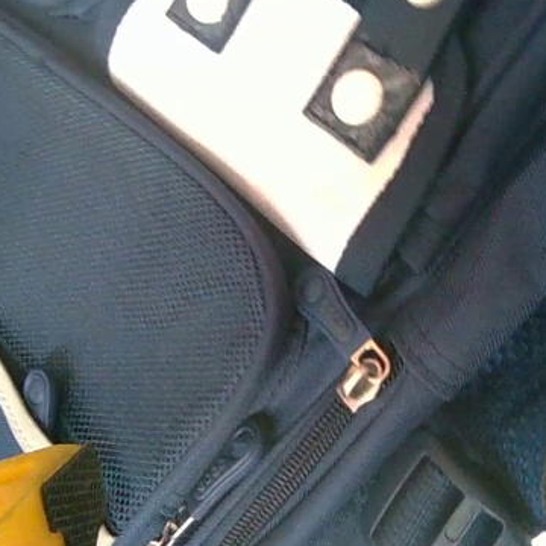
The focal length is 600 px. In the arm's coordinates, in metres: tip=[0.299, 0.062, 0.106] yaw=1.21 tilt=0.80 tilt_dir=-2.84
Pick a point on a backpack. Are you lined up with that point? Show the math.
Backpack: at (307, 199)
Where the gripper would land if lowered straight down: (477, 414)
Error right in the picture ≈ -0.036 m
Error up in the picture ≈ 0.058 m
Picture right, in the arm's axes = (cos(yaw), sin(yaw)) = (cos(1.21), sin(1.21)) = (0.353, 0.936)
Picture up, in the arm's axes = (-sin(yaw), cos(yaw)) = (-0.936, 0.353)
Move = error right × picture right + error up × picture up = -0.036 × (0.353, 0.936) + 0.058 × (-0.936, 0.353) = (-0.067, -0.013) m
New position = tip + move = (0.299, 0.062) + (-0.067, -0.013) = (0.232, 0.049) m
Length of the move = √((-0.067)² + (-0.013)²) = 0.068 m
Lined up (within 0.02 m)? 0.068 ≥ 0.02, so no
